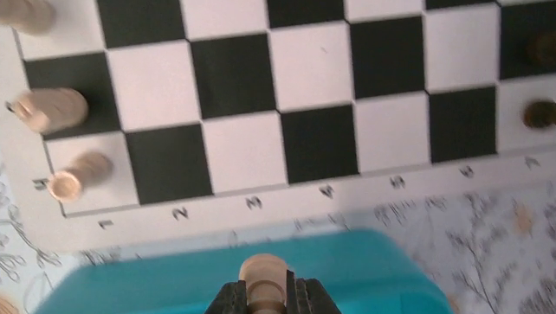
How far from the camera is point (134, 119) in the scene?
0.173 meters

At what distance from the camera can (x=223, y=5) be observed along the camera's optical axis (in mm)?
168

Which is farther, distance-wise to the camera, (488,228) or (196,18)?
(488,228)

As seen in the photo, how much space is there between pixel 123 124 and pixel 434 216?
16.6 centimetres

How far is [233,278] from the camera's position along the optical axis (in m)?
0.163

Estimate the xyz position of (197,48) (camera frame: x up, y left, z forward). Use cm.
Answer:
(4.9, 3.7, 17.0)

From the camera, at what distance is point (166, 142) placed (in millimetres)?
177

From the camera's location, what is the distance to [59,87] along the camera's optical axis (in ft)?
0.546

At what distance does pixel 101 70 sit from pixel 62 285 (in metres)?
0.103

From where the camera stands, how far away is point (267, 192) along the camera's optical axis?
0.187m

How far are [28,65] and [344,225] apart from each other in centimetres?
16.9

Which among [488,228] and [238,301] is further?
[488,228]

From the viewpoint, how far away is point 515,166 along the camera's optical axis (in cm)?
20.0

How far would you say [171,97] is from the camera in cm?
17.3

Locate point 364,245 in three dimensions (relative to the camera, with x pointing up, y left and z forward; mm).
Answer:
(-44, -42, 183)

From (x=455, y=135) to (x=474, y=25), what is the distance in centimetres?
5.3

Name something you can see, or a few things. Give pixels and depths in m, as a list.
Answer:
- teal tray [391, 313]: 0.208 m
- board [243, 144]: 0.181 m

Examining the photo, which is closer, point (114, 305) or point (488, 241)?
point (114, 305)
